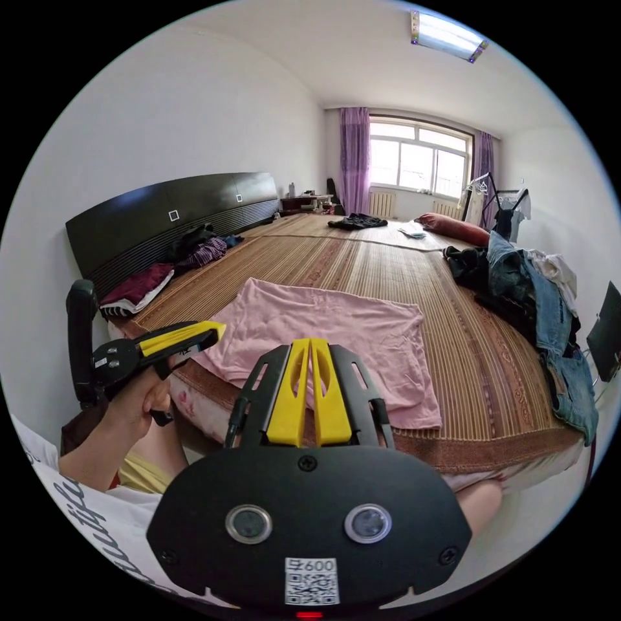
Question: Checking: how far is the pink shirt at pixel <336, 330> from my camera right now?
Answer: 1.19 m

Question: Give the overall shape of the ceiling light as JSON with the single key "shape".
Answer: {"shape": "rectangular"}

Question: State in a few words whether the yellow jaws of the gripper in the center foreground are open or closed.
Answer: closed, or nearly so

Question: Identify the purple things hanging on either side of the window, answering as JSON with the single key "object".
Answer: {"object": "curtains"}

